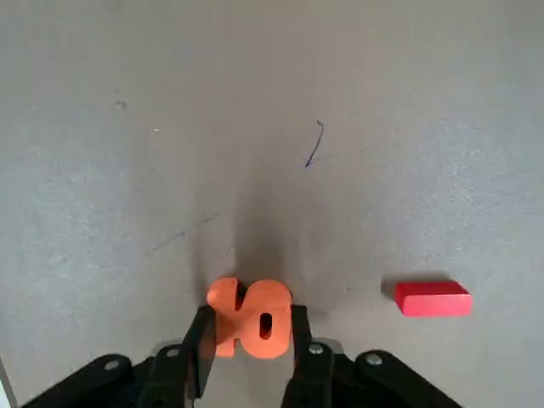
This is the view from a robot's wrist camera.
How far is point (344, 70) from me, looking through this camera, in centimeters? 13.8 cm.
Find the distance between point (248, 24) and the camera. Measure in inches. 5.3 in.
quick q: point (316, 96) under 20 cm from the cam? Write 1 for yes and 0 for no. 1
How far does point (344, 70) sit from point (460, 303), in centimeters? 11.8 cm.
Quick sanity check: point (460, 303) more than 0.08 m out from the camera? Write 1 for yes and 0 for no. 1
